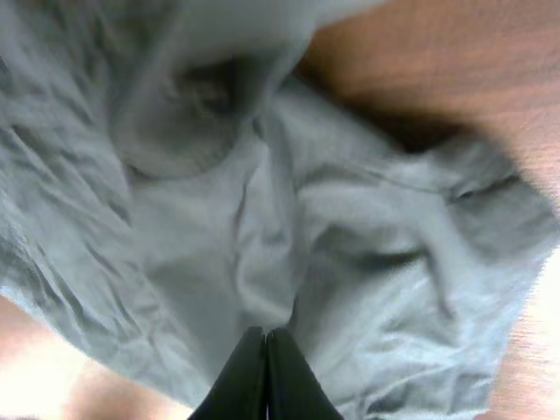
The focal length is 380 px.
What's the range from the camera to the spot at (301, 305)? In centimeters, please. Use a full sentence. The distance between the lens and the spot at (301, 305) is 22.9 centimeters.
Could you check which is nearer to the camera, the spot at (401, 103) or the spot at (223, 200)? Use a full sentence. Of the two, the spot at (401, 103) and the spot at (223, 200), the one nearest the camera is the spot at (401, 103).
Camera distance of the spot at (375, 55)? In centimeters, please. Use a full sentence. The spot at (375, 55) is at a depth of 18.2 centimeters.
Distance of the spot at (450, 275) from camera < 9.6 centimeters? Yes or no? No
